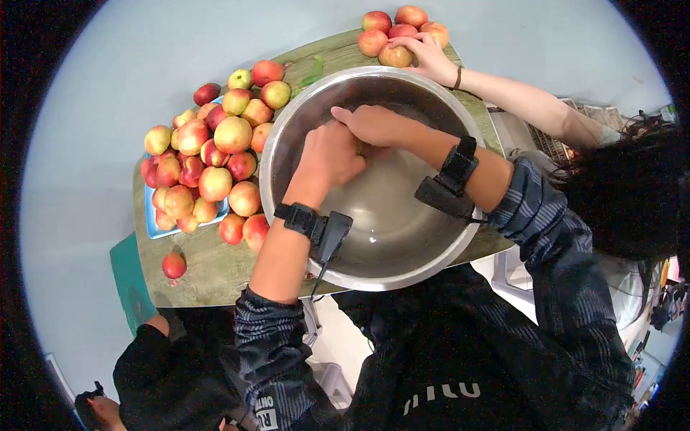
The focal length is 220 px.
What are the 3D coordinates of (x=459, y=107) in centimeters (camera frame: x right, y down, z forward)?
(15.3, -17.9, 26.7)

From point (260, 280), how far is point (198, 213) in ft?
0.872

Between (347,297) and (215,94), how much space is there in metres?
0.642

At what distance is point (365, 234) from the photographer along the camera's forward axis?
1.250 ft

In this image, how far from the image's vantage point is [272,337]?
230 mm

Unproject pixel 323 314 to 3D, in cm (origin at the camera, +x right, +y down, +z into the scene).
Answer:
(-20.6, 53.1, 128.2)

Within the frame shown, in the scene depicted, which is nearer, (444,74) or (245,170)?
(444,74)

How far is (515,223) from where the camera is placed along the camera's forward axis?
21.7 cm

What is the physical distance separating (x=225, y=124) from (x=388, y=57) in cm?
33.0

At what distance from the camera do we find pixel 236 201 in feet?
1.252

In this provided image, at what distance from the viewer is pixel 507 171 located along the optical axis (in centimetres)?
20.9

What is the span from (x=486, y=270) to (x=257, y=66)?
1.366m

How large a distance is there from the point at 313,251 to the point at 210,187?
0.241 meters

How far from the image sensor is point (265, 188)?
0.321 m

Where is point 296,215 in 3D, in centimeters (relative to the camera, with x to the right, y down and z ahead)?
(-7.8, -1.6, 27.4)

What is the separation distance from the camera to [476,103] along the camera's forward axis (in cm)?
35.5

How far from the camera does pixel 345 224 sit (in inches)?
11.84

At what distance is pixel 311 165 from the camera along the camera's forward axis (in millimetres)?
294

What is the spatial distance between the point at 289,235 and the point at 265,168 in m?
0.129
